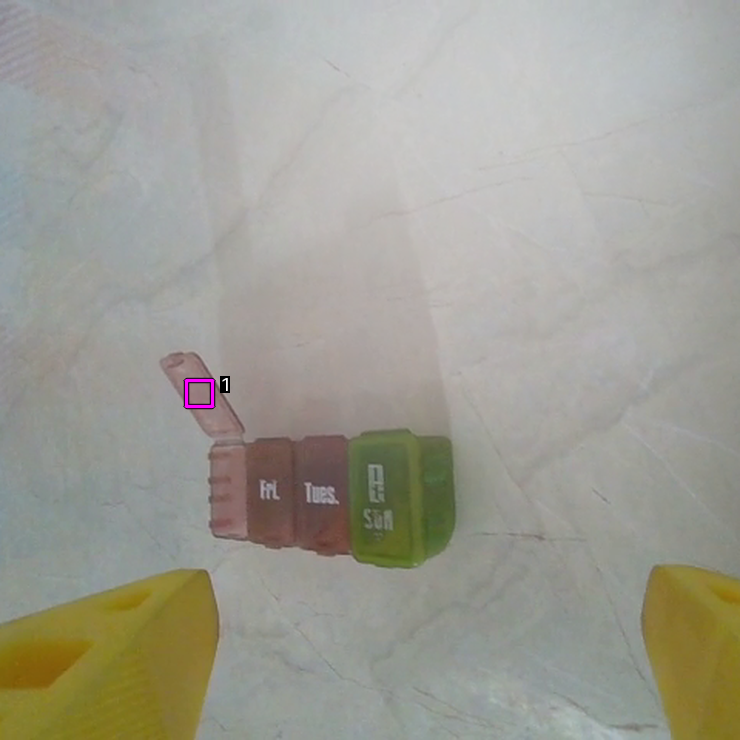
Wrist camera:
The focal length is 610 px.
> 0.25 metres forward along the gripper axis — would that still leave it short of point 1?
no
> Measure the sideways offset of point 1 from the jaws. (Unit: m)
0.087 metres left
